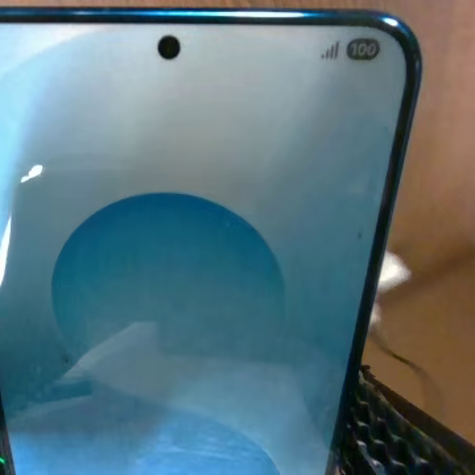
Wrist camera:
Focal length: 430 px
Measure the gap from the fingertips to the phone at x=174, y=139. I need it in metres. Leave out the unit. 0.056
